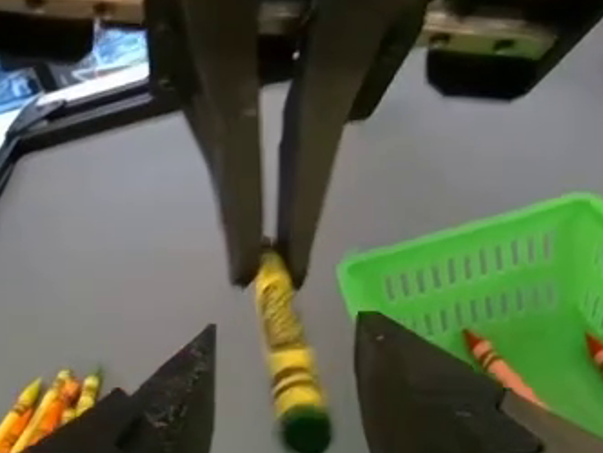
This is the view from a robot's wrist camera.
Which of the spot at pixel (523, 348) and the spot at pixel (53, 117) is the camera farther from?
[1] the spot at pixel (523, 348) [2] the spot at pixel (53, 117)
2
Is the spot at pixel (253, 120) farther from the camera than the spot at pixel (556, 290), or is it the other way around?
[1] the spot at pixel (253, 120) [2] the spot at pixel (556, 290)
2
what depth is the spot at pixel (177, 332) at
[1] 0.334 metres [2] 0.224 metres [3] 0.150 metres
1
